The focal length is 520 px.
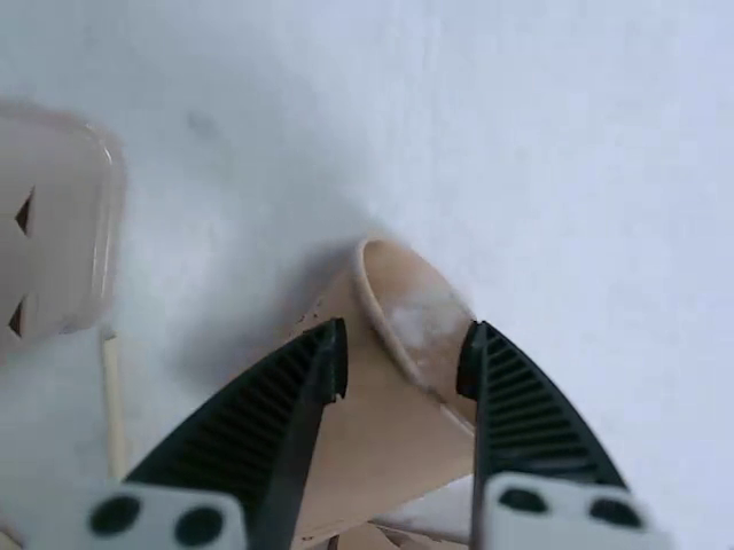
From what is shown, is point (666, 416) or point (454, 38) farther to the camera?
point (666, 416)

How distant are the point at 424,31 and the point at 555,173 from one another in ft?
0.203

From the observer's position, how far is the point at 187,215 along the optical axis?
0.576 feet

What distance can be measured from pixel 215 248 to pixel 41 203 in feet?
0.185

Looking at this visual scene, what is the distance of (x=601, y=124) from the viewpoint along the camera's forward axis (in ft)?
0.547

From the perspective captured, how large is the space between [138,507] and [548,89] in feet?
0.511

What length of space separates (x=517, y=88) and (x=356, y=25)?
54 millimetres

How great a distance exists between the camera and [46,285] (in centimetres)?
14.3

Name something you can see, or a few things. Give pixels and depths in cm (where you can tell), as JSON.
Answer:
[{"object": "paper cup", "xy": [384, 435]}, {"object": "basket", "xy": [57, 229], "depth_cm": 14.2}]

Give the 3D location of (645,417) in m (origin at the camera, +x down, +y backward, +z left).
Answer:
(0.055, -0.201, -0.104)

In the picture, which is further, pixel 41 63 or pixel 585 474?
pixel 41 63

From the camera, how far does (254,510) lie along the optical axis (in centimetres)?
7.7

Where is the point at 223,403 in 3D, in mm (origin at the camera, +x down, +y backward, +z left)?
(25, -99, 29)

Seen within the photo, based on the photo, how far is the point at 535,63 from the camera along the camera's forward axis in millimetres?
161

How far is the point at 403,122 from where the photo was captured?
0.167 m

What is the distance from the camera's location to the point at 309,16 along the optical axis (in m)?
0.157

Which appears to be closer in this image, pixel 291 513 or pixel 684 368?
pixel 291 513

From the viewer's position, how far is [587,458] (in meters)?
0.087
